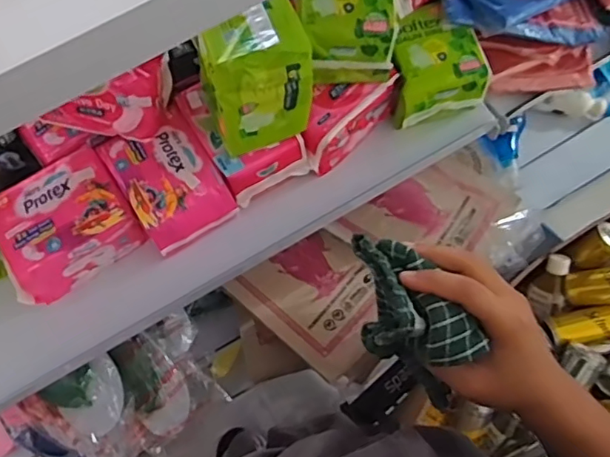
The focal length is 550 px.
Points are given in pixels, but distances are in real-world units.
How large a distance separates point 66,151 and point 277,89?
0.760 feet

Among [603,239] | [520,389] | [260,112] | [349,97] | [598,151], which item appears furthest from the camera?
[598,151]

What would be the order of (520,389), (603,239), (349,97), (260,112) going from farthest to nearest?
(603,239)
(349,97)
(260,112)
(520,389)

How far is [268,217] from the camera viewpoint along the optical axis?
87.9cm

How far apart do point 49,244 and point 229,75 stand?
239 mm

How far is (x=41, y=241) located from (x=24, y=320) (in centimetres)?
31.7

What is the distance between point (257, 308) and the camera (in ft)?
2.831

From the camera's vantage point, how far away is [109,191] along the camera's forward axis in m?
0.543

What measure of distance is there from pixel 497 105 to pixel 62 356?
2.242 ft

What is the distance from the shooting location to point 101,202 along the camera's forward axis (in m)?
0.534

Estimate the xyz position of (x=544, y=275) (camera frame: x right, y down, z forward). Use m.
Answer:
(0.366, 0.073, 0.875)

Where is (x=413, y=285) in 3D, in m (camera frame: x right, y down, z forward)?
(0.073, 0.039, 0.381)

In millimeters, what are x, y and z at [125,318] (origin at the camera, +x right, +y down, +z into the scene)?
(-279, 140, 836)

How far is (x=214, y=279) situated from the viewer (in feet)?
2.898

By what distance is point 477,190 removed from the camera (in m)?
0.974

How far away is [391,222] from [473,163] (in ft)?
0.754

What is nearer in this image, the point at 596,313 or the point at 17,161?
the point at 17,161

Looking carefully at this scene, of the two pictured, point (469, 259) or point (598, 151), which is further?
point (598, 151)

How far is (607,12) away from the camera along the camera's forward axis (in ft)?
2.171

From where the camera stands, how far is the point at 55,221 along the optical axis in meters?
0.523

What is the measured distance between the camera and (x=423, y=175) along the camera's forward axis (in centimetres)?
98.6

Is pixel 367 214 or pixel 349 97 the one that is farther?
pixel 367 214

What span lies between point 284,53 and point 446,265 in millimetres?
219
